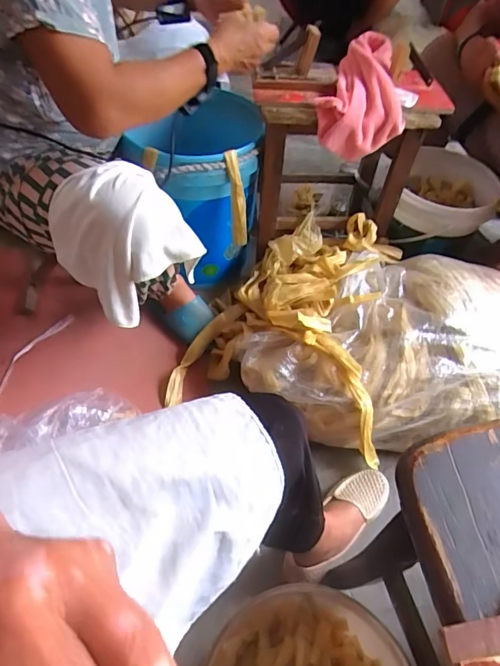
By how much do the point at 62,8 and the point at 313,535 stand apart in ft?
2.371

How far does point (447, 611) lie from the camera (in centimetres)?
34.0

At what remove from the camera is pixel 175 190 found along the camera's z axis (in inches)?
33.77

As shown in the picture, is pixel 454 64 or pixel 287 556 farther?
pixel 454 64

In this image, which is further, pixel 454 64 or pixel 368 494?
pixel 454 64

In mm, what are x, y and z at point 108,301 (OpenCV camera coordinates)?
(-221, -49, 686)

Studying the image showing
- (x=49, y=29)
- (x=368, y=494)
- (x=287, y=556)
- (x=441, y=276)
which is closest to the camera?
(x=49, y=29)

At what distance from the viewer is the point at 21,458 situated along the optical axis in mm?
337

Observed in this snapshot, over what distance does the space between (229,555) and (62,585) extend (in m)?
0.226

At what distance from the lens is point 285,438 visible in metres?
0.377

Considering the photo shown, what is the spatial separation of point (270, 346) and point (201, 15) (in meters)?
0.657

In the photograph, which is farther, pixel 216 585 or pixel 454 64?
pixel 454 64

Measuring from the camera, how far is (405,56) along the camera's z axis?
0.838m

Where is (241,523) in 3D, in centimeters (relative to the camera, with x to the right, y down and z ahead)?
(-0.7, 15.1, 34.9)

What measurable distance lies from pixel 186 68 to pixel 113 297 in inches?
13.96

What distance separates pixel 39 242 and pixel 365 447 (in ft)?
2.225

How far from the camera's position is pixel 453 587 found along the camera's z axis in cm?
34.8

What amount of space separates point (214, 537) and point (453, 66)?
1.263 metres

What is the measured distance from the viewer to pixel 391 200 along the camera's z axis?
39.18 inches

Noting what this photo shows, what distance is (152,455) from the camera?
1.115 feet

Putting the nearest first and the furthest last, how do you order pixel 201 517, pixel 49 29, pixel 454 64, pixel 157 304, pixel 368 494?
pixel 201 517, pixel 49 29, pixel 368 494, pixel 157 304, pixel 454 64

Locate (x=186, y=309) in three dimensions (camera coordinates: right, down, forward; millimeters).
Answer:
(-143, -53, 991)

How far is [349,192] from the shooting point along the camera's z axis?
1.199 metres
